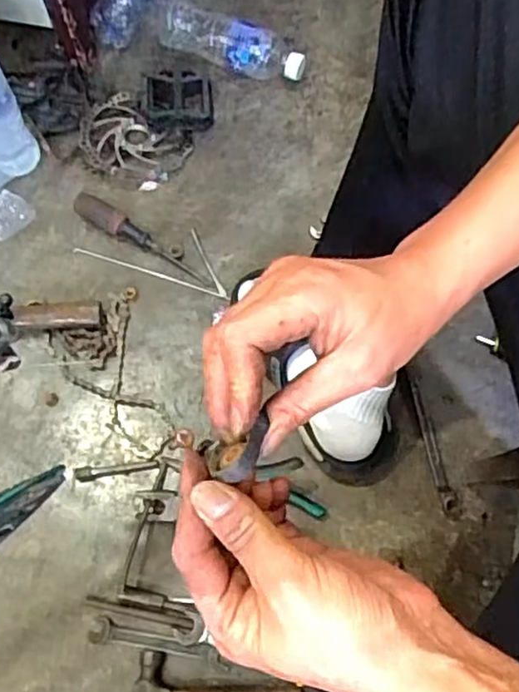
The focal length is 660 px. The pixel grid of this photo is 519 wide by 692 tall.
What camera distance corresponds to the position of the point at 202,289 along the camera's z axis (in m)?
0.86

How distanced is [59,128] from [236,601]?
31.59 inches

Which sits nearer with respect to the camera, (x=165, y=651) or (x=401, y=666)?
(x=401, y=666)

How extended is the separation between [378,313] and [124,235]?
0.61 metres

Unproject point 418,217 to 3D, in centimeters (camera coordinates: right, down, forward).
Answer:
(12.1, -9.7, 52.3)

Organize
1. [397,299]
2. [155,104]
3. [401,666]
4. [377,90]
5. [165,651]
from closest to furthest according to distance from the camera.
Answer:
[401,666] → [397,299] → [377,90] → [165,651] → [155,104]

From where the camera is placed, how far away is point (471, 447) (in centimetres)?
77.2

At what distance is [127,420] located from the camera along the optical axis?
2.609 feet

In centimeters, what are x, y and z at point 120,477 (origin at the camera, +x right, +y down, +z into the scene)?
(-16.5, 15.7, 76.4)

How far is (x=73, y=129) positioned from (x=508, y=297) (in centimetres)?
71.2

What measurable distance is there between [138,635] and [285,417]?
0.48m

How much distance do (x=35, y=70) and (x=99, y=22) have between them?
11.6cm

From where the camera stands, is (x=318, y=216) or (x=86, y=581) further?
(x=318, y=216)

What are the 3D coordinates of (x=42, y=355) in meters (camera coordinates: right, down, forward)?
(-0.274, 0.014, 0.819)

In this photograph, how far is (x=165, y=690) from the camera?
0.66 metres

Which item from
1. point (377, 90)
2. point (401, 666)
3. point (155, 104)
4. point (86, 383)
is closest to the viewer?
point (401, 666)

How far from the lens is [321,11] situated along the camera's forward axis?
39.98 inches

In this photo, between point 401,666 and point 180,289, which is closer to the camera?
point 401,666

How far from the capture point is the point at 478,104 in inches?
17.64

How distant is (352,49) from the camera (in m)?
0.98

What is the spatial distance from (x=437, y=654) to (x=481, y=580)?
473 millimetres

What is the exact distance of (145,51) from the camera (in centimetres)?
99.5

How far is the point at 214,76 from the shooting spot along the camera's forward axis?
3.199 feet
